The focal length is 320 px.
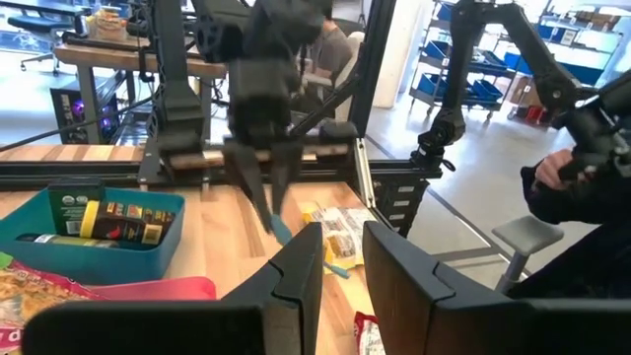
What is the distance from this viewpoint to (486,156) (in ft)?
12.023

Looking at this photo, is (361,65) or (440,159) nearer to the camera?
(361,65)

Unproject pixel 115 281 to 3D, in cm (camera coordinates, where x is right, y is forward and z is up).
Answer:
(-23.7, 37.2, -11.9)

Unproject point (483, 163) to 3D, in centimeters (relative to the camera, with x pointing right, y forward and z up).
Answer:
(180.4, 345.3, 18.8)

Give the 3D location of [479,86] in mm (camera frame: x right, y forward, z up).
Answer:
(2311, 4524, 1343)

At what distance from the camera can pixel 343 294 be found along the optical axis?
1.445 feet

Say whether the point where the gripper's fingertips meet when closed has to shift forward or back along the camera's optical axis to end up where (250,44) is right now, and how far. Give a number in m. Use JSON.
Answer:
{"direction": "forward", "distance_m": 0.199}

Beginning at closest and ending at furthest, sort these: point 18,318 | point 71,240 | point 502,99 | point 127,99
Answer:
point 18,318
point 71,240
point 127,99
point 502,99

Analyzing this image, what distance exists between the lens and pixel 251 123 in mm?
291

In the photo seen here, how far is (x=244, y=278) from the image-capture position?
438 mm

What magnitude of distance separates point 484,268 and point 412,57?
10.193 feet

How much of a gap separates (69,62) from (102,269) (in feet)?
5.361

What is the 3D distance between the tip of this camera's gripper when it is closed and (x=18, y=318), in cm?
29.2

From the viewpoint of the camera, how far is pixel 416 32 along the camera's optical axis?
394.9cm

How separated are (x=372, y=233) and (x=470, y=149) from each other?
4131 mm

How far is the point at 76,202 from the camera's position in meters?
0.418

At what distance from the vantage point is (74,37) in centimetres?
161.5

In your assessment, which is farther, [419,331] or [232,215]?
[232,215]

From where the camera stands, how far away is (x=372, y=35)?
1.952ft

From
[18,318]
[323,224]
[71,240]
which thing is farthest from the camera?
[323,224]

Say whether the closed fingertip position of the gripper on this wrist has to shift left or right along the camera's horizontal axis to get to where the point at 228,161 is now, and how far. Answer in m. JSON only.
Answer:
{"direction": "left", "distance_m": 0.091}

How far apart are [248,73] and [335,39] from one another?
79.92 inches

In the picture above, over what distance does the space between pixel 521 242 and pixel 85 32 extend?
2223mm

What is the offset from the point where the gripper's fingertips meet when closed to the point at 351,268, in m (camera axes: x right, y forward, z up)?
(0.042, 0.379, -0.116)

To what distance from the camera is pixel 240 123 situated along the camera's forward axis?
28.9cm

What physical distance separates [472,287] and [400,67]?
13.959 feet

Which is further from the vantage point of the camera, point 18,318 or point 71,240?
point 71,240
